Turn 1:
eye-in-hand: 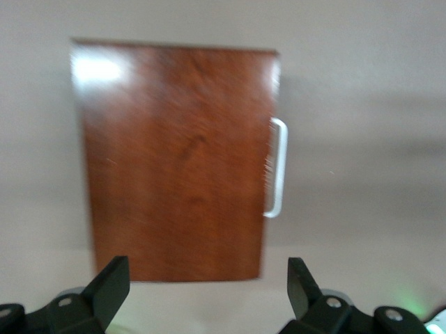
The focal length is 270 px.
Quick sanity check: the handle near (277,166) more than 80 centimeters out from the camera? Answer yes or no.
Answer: no
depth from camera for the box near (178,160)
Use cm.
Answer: 37.0
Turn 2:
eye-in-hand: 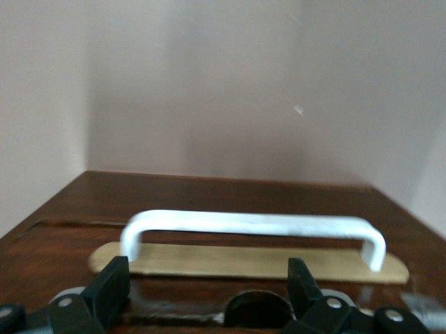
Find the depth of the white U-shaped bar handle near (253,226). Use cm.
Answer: 16.3
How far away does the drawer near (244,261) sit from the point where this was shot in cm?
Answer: 18.0
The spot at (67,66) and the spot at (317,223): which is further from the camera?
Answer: spot at (67,66)
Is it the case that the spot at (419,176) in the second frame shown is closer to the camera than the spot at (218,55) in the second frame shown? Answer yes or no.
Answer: no
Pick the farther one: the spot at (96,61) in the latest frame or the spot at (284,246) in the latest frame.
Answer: spot at (96,61) in the latest frame
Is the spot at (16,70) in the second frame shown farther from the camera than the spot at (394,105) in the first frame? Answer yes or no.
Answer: no
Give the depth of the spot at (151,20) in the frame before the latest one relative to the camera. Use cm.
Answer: 52.1
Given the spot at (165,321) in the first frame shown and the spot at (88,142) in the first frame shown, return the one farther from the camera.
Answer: spot at (165,321) in the first frame shown
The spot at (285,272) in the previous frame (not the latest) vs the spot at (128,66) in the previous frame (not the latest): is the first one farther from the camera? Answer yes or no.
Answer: yes
